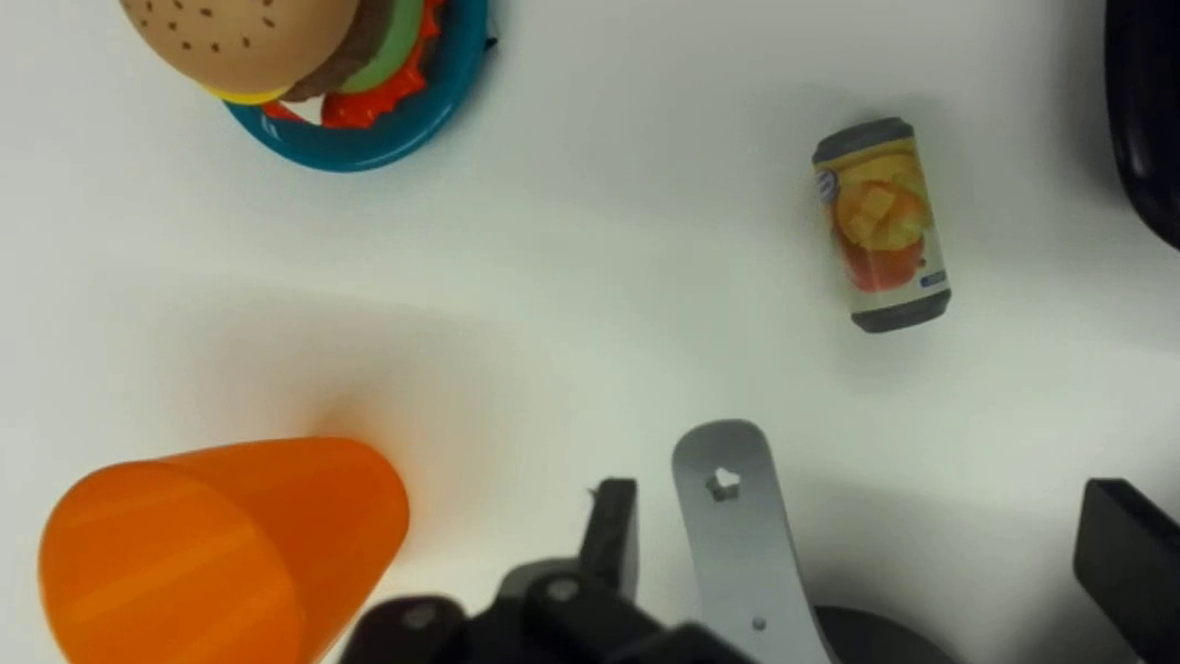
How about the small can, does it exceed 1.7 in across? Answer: no
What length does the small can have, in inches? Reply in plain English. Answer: It comes to about 2.1 in.
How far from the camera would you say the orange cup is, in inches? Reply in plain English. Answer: It's roughly 10.6 in from the lens.
